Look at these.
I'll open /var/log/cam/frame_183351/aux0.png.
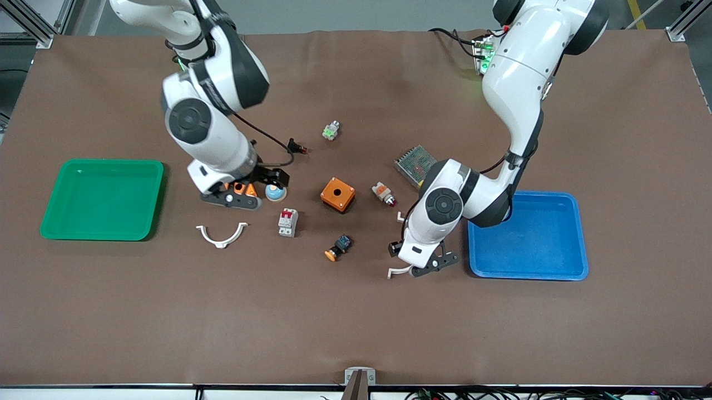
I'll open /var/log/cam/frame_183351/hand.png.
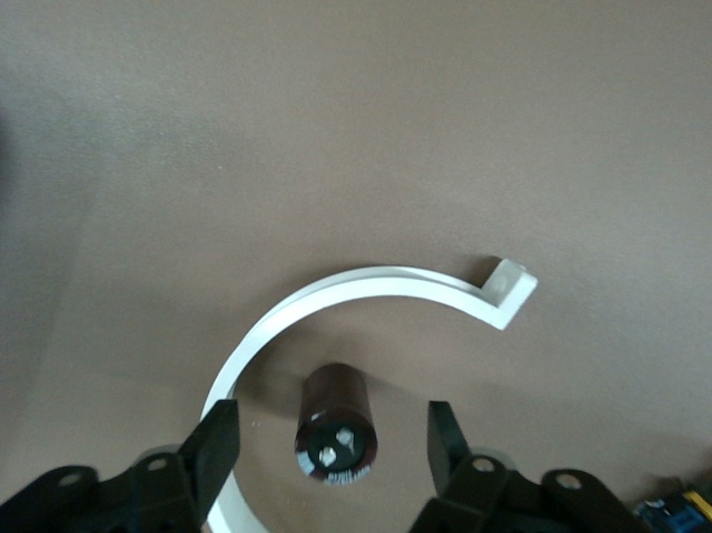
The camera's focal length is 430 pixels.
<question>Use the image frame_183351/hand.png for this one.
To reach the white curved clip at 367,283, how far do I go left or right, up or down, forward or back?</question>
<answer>Right: 0.5 in, up: 2.2 in, forward: 0.3 in.</answer>
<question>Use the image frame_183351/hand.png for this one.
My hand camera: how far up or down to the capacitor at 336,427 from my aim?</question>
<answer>Up: 0.4 in.</answer>
